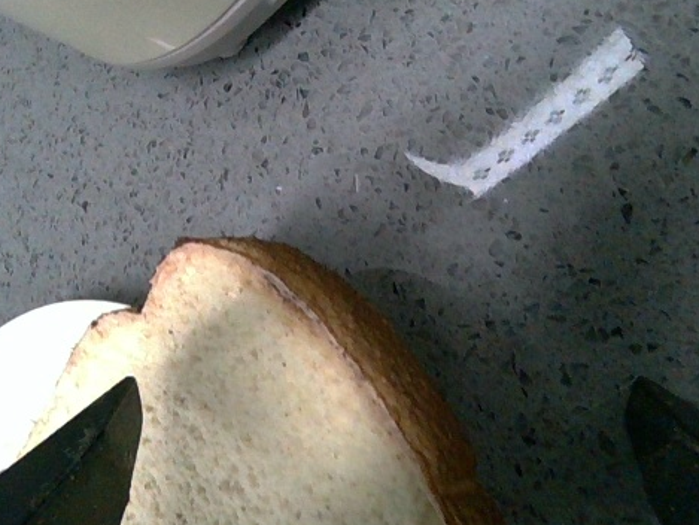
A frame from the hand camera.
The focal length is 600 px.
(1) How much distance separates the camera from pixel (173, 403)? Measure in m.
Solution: 0.113
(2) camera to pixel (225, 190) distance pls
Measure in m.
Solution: 0.155
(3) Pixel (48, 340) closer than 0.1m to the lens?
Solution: No
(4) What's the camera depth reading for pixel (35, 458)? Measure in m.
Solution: 0.076
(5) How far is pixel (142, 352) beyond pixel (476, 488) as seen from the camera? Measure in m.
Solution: 0.030
